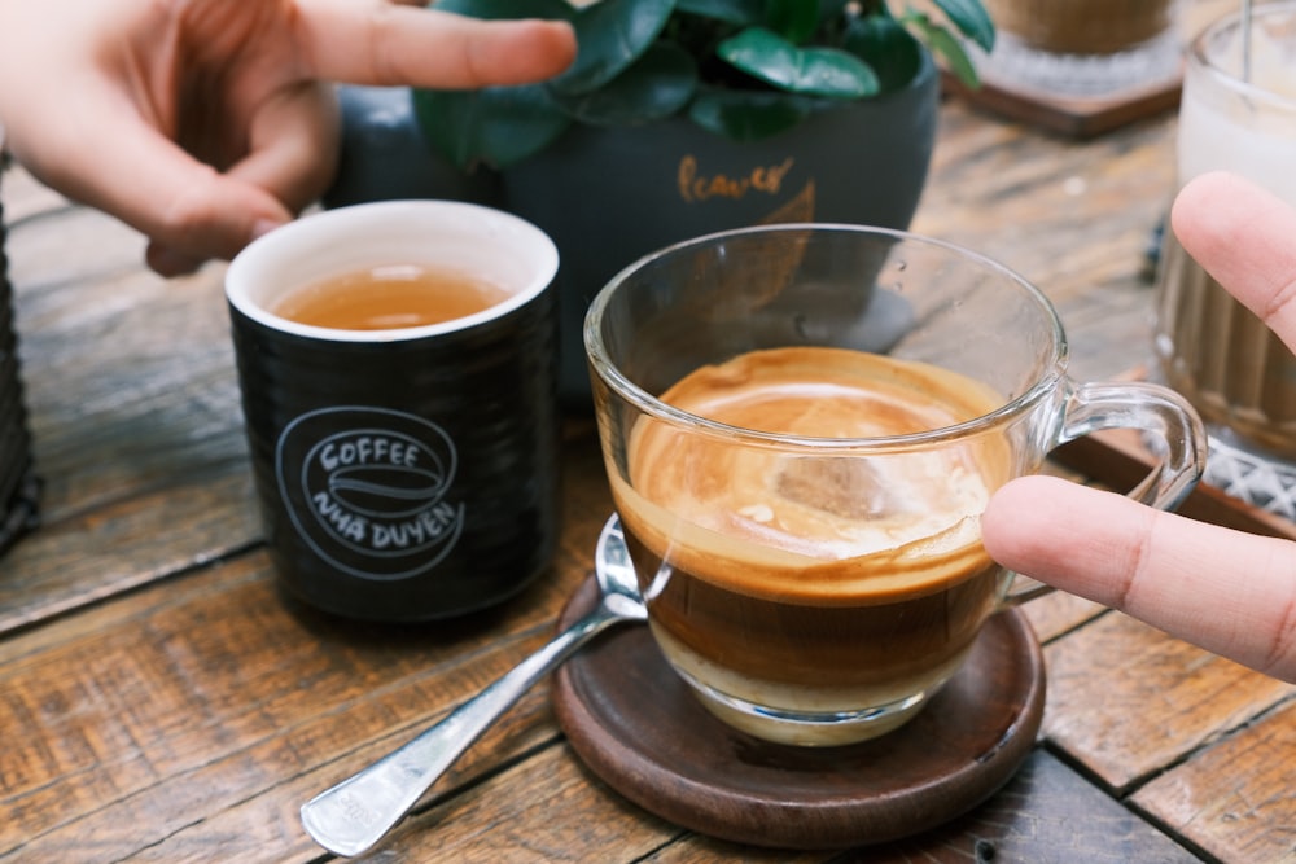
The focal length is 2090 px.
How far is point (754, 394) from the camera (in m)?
0.451
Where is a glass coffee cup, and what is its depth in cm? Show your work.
Position in the image: (833, 463)
Opposite edges: (657, 634), (1025, 281)
Apparent span = √((1025 − 657)² + (634 − 281)²) = 510 px
Actual span ≈ 9.9 cm
Distance from the camera = focal length × actual span ÷ apparent span = 2090 × 9.9 ÷ 510 = 40.6 cm
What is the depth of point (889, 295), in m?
0.448
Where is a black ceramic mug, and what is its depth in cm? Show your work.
Position in the image: (405, 415)
Opposite edges: (385, 205), (420, 617)
Apparent span = √((420 − 385)² + (617 − 205)²) = 413 px
Actual span ≈ 8.7 cm
Distance from the camera = focal length × actual span ÷ apparent span = 2090 × 8.7 ÷ 413 = 44.0 cm
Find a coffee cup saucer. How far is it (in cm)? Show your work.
Position in the image: (798, 780)
Opposite edges: (569, 737), (1028, 753)
Apparent span = √((1028 − 569)² + (753 − 737)²) = 459 px
Actual span ≈ 9.0 cm
Distance from the camera = focal length × actual span ÷ apparent span = 2090 × 9.0 ÷ 459 = 41.0 cm
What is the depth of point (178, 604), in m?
0.470
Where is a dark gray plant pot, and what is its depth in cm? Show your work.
Position in the image: (662, 187)
Opposite edges: (331, 202), (927, 166)
Apparent span = √((927 − 331)² + (202 − 166)²) = 597 px
Actual span ≈ 13.9 cm
Distance from the camera = focal length × actual span ÷ apparent span = 2090 × 13.9 ÷ 597 = 48.7 cm
